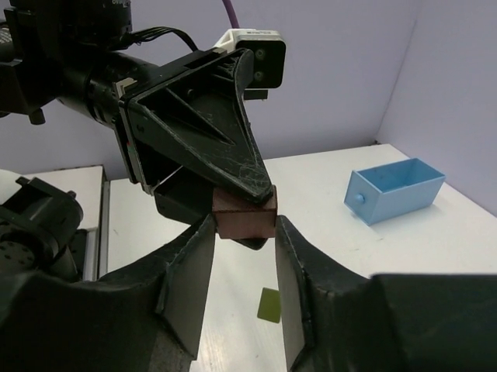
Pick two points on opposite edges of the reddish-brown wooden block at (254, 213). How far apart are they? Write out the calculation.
Physical size ≈ 2.9 cm
Edge pixels: (215, 216), (277, 212)
Apparent size = √((277 − 215)² + (216 − 212)²) = 62 px
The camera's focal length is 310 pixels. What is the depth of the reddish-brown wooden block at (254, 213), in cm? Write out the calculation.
Depth = focal length × physical size / apparent size = 310 × 2.9 / 62 = 14.5 cm
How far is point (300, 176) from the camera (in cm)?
66.5
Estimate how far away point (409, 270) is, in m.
0.47
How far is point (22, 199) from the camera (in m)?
0.32
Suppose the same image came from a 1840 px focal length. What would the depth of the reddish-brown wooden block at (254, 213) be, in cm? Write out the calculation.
Depth = focal length × physical size / apparent size = 1840 × 2.9 / 62 = 86.1 cm
